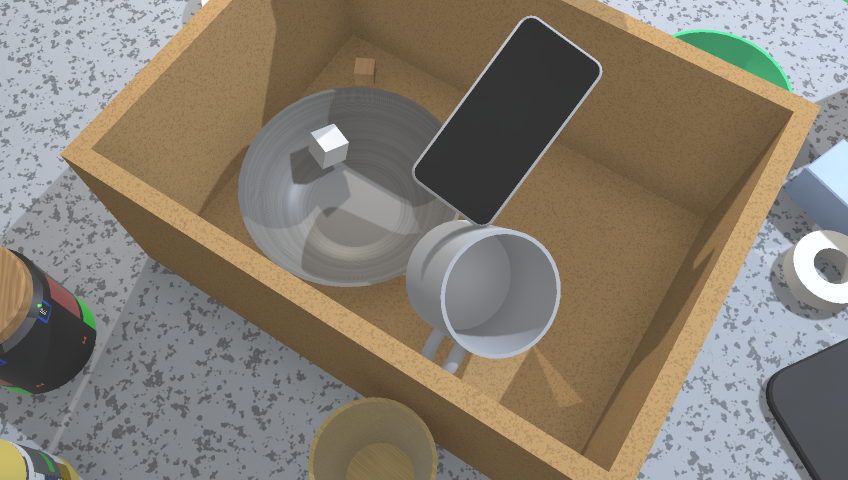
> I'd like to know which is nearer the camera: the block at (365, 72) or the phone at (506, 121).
phone
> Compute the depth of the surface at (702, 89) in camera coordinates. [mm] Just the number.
521
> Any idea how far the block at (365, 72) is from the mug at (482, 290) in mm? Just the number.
240
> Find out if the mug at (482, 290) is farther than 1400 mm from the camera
no
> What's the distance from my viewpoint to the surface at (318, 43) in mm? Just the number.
671
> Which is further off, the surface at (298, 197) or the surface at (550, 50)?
surface at (298, 197)
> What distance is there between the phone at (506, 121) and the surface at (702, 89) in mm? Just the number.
142
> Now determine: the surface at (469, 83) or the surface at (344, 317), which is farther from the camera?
surface at (469, 83)
